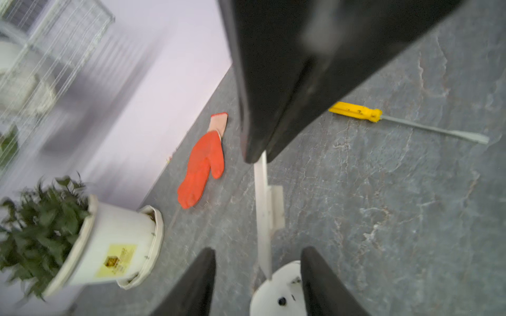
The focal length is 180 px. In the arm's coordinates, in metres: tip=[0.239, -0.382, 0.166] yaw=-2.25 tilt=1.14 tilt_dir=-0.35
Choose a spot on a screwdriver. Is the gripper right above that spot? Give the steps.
Screwdriver: pixel (355, 111)
Where the gripper would land: (332, 266)
Gap right in the picture ≈ 0.075 m
Gap up in the picture ≈ 0.167 m
Picture right, in the arm's axes = (cos(yaw), sin(yaw)) = (cos(-2.25), sin(-2.25)) = (-0.628, -0.778)
Picture up, in the arm's axes = (-sin(yaw), cos(yaw)) = (0.778, -0.628)
Move = gap right × picture right + gap up × picture up = 0.075 × (-0.628, -0.778) + 0.167 × (0.778, -0.628) = (0.083, -0.163) m
Goal = tip + move = (0.239, -0.382) + (0.083, -0.163) = (0.322, -0.545) m
Distance to move = √(0.083² + (-0.163)²) = 0.183 m
Lined up (within 0.02 m)? 0.183 ≥ 0.02, so no
